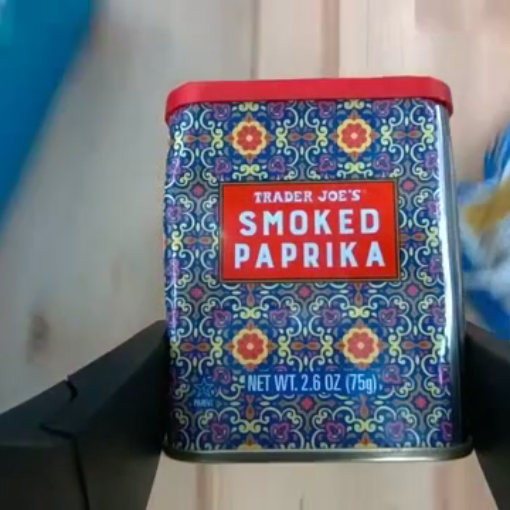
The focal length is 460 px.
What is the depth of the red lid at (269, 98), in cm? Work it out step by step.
Real span ≈ 5.9 cm
Edge pixels: (165, 103), (448, 90)
Span in pixels = sqrt((448 - 165)^2 + (103 - 90)^2) = 283 px
Depth = focal length * real span / span in pixels = 460 * 5.9 / 283 = 9.6 cm
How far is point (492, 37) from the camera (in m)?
0.259
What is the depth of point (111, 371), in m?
0.077
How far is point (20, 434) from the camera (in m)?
0.057
